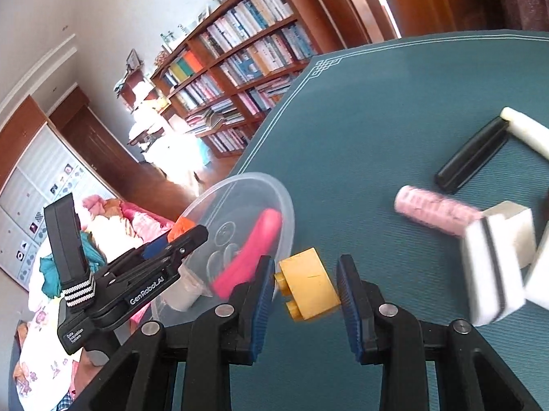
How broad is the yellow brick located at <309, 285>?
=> Approximately 2.3 cm.
